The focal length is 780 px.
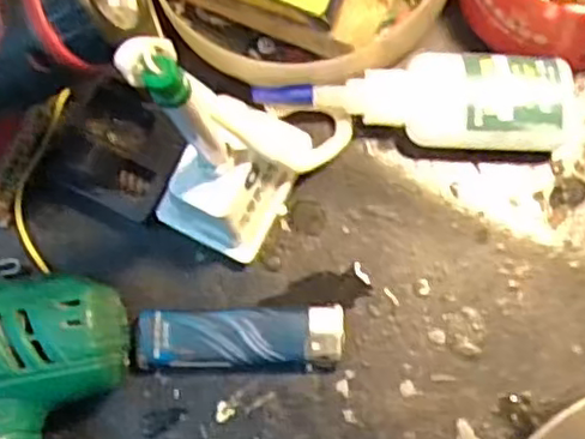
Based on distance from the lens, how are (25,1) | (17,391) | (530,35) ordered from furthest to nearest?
(530,35)
(17,391)
(25,1)

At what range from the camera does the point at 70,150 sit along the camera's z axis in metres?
0.316

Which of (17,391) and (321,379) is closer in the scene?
(17,391)

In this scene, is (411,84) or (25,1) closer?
(25,1)

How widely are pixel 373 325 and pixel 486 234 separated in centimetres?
6.0

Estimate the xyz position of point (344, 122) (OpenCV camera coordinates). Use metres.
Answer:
(0.022, -0.040, 0.326)

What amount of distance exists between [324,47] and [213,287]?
108mm

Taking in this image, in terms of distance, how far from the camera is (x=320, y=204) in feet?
1.070

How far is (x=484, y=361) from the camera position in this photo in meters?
0.314

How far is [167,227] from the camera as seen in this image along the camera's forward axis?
323mm

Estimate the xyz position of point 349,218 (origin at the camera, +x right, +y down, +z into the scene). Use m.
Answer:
(0.024, 0.000, 0.325)

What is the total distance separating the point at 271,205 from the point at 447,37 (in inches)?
4.29

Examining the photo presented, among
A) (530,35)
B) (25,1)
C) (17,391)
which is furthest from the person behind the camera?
(530,35)

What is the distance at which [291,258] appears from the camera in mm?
323

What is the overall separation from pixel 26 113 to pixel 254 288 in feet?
0.381

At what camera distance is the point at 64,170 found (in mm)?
321

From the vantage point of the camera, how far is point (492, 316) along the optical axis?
317 mm

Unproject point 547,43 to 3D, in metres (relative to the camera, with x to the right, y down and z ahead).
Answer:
(0.103, -0.071, 0.314)

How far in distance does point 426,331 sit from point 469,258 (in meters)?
0.035

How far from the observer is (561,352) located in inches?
12.29

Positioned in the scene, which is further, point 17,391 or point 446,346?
point 446,346

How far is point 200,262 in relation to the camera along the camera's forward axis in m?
0.327

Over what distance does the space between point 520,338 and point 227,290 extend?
0.121 m
